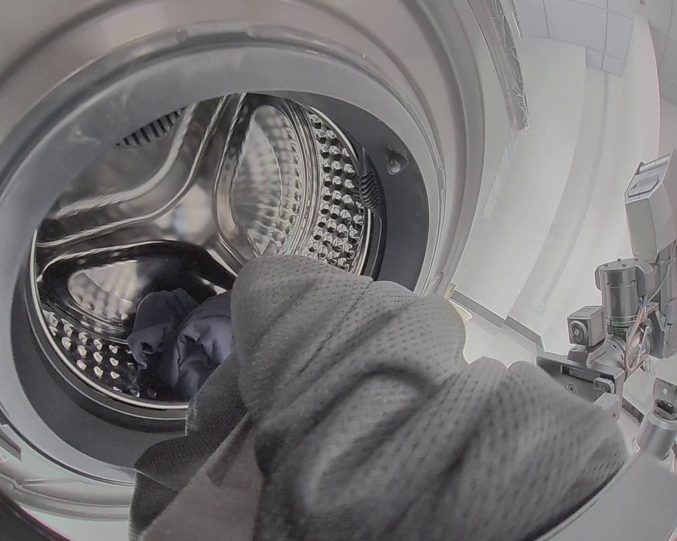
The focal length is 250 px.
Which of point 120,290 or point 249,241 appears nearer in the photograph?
point 120,290

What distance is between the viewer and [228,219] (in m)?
0.354

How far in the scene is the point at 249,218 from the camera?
1.304 feet

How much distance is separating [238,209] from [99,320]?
0.300m

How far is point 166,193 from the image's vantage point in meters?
0.268

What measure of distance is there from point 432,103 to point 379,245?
5.65 inches

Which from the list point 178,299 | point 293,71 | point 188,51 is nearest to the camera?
point 188,51

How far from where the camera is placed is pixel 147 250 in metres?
0.290

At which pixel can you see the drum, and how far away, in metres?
(267, 179), 0.398 metres

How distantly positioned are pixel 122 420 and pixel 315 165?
18.08 inches

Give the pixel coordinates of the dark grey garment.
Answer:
(391, 434)

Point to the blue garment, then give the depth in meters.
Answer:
(182, 344), 0.249 meters

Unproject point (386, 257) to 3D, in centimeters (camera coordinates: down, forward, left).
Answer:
(-1.3, 24.9, -4.8)

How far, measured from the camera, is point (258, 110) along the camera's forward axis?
1.074 ft

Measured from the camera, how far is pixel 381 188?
0.659ft

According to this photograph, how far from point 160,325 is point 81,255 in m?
0.156

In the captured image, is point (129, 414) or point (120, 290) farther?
point (120, 290)

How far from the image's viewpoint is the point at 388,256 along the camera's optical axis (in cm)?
24.5

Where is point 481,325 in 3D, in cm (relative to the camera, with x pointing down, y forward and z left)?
(48.6, 206.2, -129.2)

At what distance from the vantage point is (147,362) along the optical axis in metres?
0.293
